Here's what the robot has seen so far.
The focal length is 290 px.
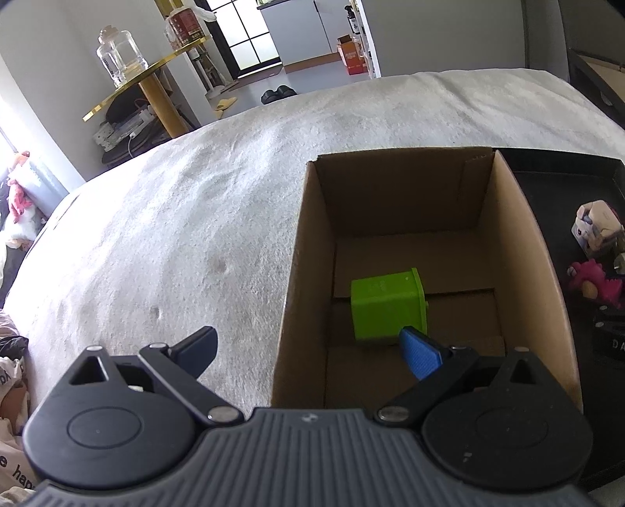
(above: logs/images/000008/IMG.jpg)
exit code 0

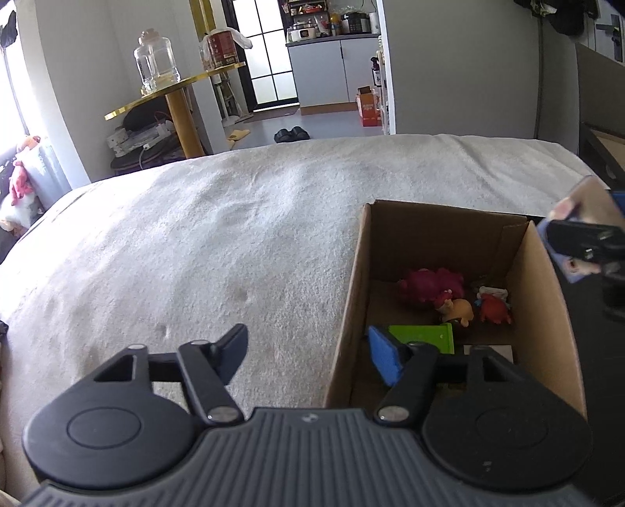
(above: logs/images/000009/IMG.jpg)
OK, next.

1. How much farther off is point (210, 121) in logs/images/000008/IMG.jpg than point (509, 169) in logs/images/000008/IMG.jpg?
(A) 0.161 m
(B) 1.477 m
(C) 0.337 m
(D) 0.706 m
(B)
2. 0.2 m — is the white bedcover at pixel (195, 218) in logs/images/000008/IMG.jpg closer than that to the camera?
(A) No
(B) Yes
(A)
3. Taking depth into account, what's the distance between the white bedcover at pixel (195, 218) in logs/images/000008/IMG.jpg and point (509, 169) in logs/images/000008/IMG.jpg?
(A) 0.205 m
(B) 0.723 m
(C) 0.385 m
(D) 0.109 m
(C)
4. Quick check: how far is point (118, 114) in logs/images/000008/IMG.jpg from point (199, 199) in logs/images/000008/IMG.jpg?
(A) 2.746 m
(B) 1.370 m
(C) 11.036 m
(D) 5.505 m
(B)
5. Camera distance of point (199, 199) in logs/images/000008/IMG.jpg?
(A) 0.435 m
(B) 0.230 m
(A)
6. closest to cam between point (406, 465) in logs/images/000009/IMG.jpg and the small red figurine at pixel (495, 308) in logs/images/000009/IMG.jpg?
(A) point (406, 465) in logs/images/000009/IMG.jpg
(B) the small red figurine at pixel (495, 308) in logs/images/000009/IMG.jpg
(A)
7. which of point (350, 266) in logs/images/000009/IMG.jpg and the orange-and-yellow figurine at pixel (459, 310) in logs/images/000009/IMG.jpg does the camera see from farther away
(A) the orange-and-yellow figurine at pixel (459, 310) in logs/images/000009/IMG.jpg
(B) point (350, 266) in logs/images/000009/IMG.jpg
(B)
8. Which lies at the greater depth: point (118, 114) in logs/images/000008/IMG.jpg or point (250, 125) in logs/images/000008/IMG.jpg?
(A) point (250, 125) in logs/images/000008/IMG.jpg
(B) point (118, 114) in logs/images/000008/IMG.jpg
(B)
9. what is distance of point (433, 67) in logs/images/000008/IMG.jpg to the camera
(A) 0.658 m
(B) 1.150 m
(B)
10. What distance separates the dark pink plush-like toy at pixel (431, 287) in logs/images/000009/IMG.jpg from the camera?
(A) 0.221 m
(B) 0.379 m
(A)
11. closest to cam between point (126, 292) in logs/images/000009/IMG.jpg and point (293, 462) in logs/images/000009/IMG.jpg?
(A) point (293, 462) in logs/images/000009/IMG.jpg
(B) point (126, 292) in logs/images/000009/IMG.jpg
(A)
